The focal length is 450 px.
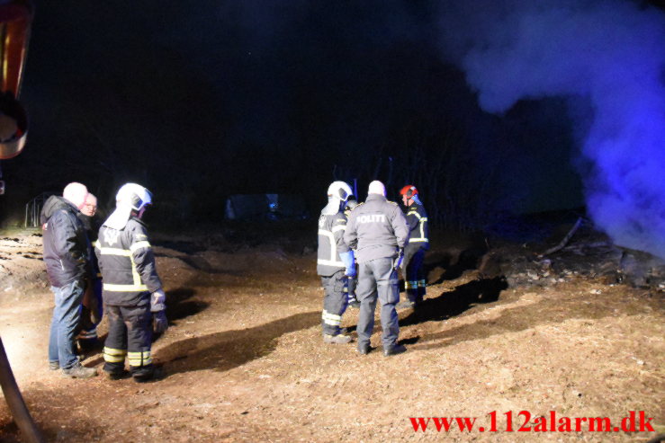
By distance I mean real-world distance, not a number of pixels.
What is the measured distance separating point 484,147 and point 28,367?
1877cm

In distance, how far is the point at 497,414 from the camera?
11.9 ft

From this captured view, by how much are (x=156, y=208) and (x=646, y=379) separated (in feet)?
71.8

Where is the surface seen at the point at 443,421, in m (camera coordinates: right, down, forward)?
(0.89, 1.61, 3.59)

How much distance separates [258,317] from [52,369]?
3.18 metres

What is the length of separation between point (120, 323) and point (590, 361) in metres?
4.97

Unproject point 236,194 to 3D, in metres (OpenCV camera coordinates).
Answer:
(-5.26, -1.47, 24.36)

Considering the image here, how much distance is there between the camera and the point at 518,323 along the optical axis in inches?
240

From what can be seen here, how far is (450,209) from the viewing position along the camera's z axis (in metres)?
20.0

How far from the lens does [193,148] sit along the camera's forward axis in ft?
77.0

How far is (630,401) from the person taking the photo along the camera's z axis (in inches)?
147

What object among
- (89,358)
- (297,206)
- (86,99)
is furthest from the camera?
(297,206)

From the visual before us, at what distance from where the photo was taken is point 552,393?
13.0ft

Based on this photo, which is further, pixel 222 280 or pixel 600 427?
pixel 222 280

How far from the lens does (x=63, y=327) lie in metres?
5.02

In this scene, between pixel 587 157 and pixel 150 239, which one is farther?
pixel 150 239

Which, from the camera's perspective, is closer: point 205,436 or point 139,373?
point 205,436

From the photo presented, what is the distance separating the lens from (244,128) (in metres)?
24.2

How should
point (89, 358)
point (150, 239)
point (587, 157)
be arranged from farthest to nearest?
point (150, 239), point (587, 157), point (89, 358)

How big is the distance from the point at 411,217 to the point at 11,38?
672 cm

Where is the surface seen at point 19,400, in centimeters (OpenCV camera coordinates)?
(-169, 96, 240)

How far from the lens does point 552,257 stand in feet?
35.3

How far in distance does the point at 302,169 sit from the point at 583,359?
22966mm
